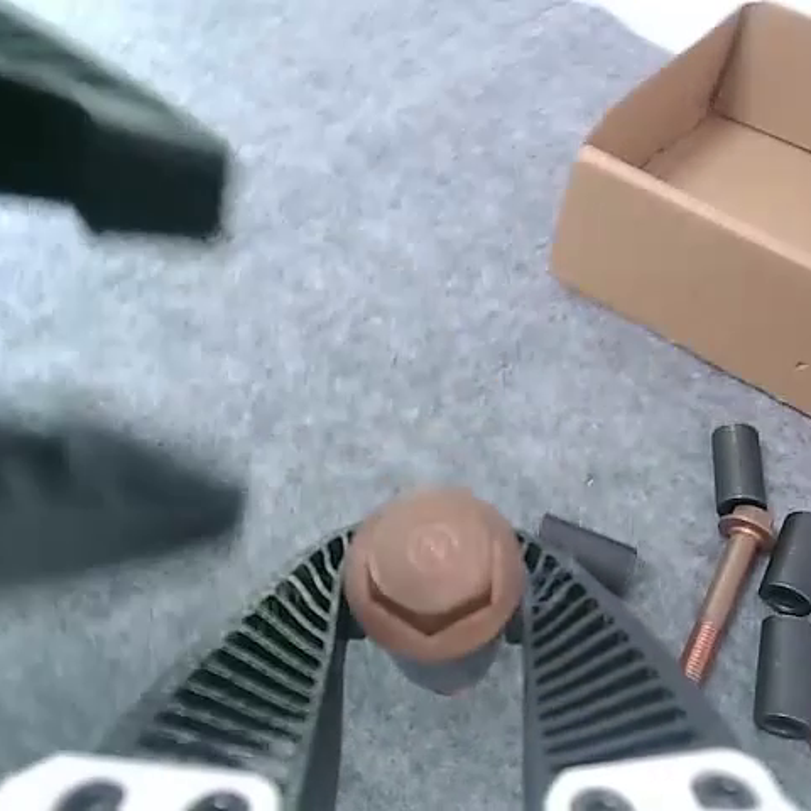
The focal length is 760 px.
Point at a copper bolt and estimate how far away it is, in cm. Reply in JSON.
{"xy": [431, 565], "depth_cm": 10.4}
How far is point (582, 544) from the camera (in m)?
0.259
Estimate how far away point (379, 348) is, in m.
0.319
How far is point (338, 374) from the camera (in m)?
0.309
